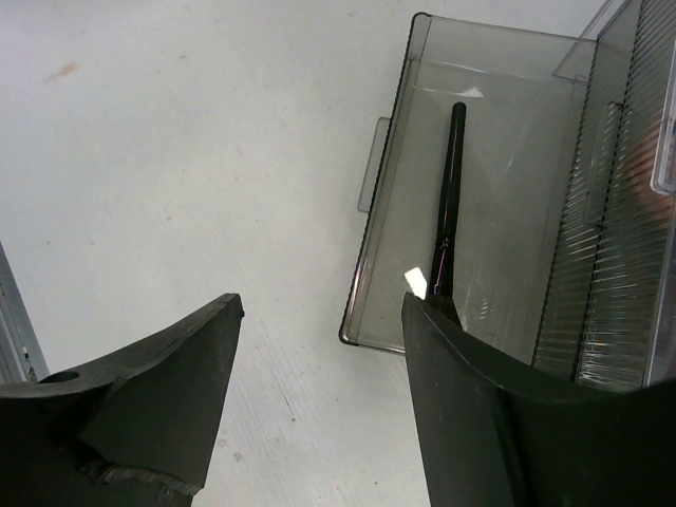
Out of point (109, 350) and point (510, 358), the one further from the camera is point (109, 350).
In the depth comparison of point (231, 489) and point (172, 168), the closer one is point (231, 489).
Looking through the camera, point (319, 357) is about 30.8 cm away.
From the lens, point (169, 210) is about 33.5 cm away.
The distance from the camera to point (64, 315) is 32.5 cm.
